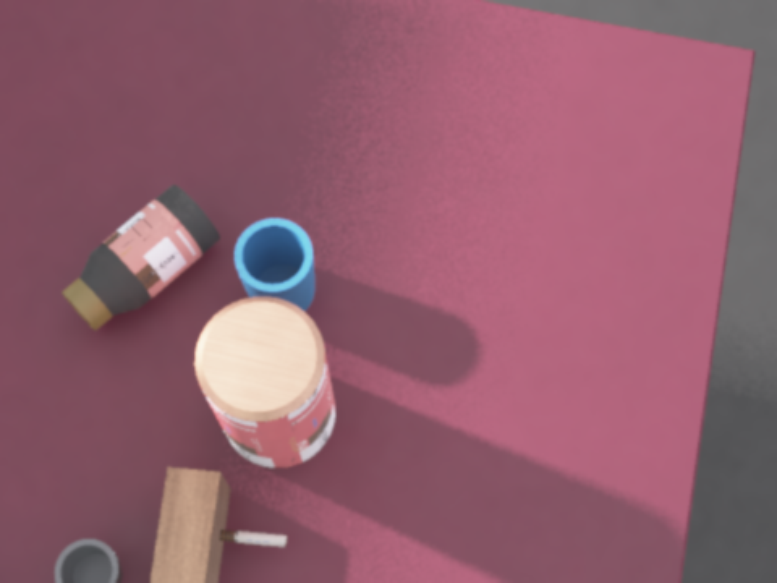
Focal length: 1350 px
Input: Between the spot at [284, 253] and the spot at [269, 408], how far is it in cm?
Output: 16.0 centimetres
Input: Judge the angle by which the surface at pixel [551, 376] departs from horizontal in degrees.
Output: 0°
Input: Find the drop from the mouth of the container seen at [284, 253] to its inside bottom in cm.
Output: 5.9 centimetres
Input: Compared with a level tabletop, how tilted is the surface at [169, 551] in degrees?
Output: 0°
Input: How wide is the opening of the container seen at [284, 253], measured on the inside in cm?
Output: 3.6 centimetres
